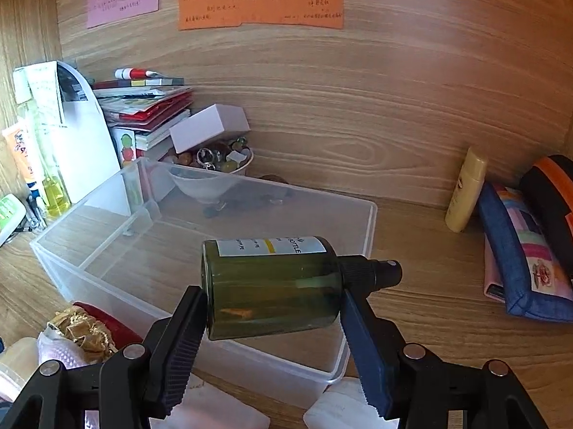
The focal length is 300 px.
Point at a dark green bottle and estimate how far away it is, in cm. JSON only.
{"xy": [261, 285], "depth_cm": 10.3}
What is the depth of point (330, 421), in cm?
12.7
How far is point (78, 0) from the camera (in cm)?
30.6
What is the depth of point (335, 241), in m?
0.274
